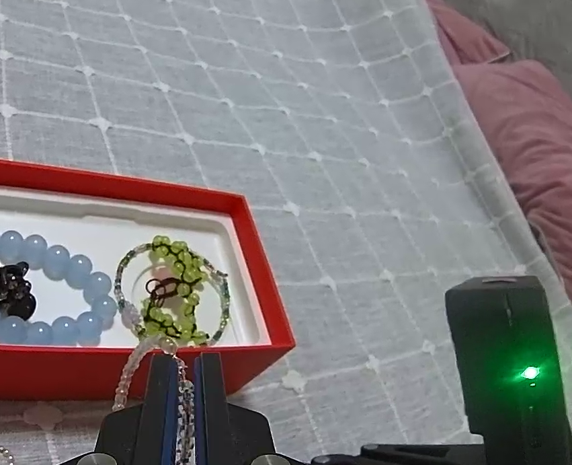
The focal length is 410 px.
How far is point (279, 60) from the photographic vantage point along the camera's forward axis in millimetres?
611

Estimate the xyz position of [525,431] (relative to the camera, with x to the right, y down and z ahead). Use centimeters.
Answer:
(6.5, 5.0, 11.1)

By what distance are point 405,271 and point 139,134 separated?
0.835 feet

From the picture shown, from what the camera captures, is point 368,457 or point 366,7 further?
point 366,7

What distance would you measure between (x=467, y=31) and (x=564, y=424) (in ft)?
3.76

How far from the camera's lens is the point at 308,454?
10.03 inches

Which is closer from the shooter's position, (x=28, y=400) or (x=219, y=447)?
(x=219, y=447)

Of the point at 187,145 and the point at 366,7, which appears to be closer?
the point at 187,145

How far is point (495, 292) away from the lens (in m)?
0.12

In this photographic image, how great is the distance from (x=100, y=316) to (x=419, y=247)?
1.140ft

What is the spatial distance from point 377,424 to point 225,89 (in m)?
0.35

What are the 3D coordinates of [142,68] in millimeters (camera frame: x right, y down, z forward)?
(-129, -154, 428)

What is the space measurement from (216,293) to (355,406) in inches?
4.79

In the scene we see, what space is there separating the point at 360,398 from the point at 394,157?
0.35 meters

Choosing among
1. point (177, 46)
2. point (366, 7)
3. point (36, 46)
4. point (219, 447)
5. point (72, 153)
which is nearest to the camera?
point (219, 447)

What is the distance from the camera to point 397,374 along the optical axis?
33.8cm

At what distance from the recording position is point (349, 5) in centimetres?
71.4

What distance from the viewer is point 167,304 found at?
0.22 meters

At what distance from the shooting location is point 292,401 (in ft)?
0.90

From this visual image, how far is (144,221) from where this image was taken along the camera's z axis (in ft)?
0.81

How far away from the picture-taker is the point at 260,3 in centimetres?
66.9

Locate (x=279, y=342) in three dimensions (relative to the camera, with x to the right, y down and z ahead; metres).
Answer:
(-0.002, 0.053, 0.234)

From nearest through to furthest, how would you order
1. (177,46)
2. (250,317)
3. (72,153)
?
(250,317) → (72,153) → (177,46)
